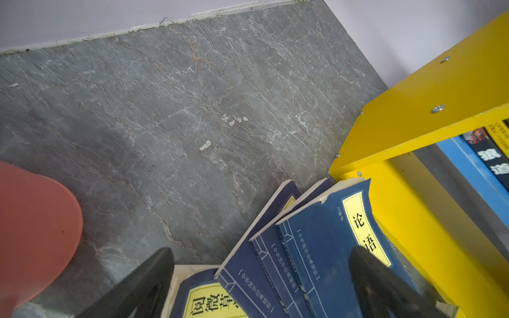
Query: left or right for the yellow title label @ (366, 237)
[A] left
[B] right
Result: [B]
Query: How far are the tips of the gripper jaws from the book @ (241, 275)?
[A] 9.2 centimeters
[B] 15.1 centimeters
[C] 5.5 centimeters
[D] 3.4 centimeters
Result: [A]
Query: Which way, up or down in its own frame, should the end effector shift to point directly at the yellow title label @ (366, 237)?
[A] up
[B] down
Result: [B]
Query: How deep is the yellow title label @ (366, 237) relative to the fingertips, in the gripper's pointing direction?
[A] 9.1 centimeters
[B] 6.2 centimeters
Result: [A]
